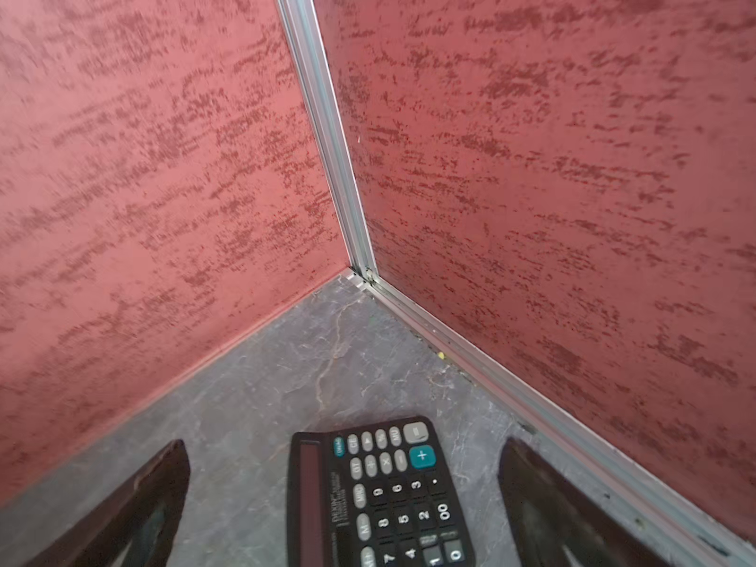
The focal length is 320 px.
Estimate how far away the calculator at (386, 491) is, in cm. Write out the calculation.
Real size ≈ 14.8 cm
Edge pixels: (286, 491), (456, 491)
Size in pixels = 456 − 286 = 170 px
Distance from the camera = focal length × real size ÷ size in pixels = 320 × 14.8 ÷ 170 = 27.9 cm
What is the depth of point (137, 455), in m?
0.40
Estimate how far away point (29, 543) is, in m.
0.36
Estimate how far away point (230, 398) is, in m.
0.42
